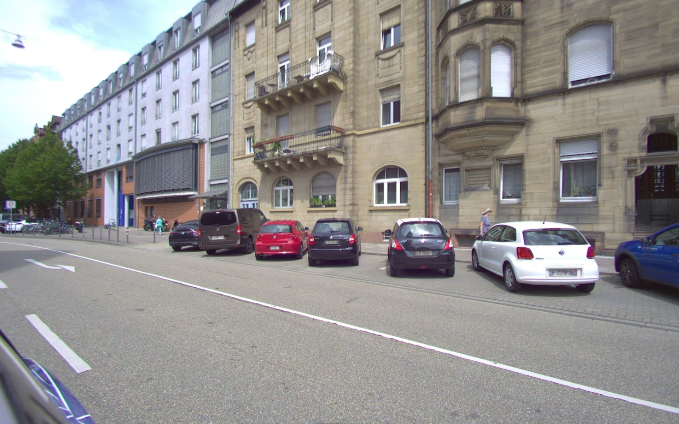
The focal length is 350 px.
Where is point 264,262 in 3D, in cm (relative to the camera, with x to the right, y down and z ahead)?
(-251, 180, 1267)

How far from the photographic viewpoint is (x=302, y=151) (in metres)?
19.8

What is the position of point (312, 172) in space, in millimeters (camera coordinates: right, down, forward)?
(-1161, -2014, 19227)

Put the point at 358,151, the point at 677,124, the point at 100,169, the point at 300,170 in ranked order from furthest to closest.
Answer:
the point at 100,169
the point at 300,170
the point at 358,151
the point at 677,124

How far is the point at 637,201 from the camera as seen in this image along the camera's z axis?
10778mm

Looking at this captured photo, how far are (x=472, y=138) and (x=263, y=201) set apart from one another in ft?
43.6

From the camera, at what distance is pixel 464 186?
14140 millimetres

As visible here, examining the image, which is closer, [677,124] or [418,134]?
[677,124]

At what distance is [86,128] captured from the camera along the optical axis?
50054mm

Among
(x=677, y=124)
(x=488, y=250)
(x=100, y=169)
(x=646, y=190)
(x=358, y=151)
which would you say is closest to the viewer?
(x=488, y=250)

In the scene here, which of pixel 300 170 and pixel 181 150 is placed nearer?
pixel 300 170

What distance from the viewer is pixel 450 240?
9035mm

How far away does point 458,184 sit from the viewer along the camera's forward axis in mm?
14653

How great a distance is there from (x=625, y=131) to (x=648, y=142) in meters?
0.66

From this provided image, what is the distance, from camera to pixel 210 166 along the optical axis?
27894 millimetres

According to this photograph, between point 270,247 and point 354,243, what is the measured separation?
3199 mm

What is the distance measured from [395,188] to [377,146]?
7.11 feet

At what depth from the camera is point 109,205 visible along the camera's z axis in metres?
44.8

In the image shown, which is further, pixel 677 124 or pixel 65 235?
pixel 65 235

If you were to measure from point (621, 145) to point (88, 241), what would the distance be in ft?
96.8

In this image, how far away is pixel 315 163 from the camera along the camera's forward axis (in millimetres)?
19088

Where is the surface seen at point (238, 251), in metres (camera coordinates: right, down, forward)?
(-3.97, 1.63, 14.58)

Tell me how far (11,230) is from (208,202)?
2172 centimetres
